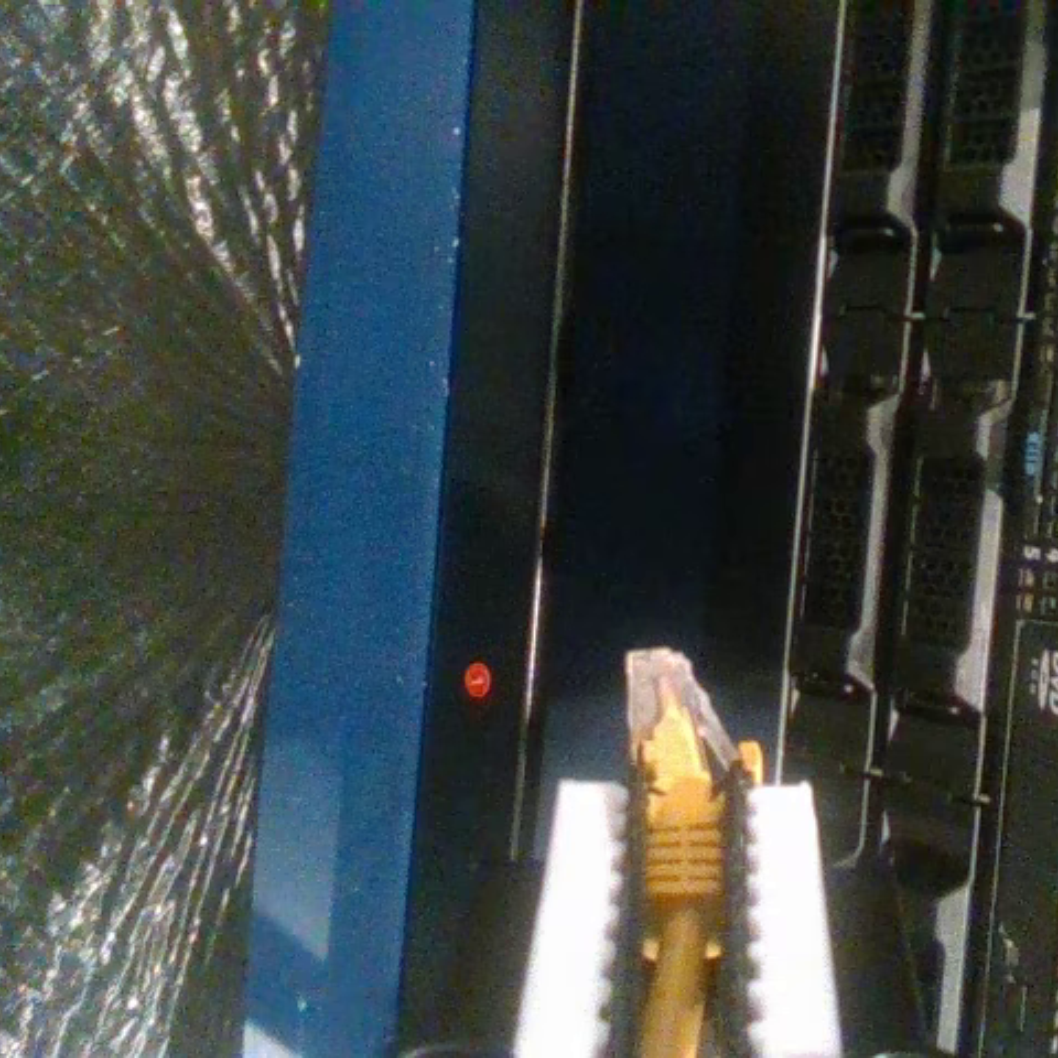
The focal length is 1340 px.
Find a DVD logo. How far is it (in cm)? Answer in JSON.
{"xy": [1056, 662], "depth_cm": 29.6}
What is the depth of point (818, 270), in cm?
33.3
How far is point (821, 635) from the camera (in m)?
0.329
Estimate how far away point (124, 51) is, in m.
0.283
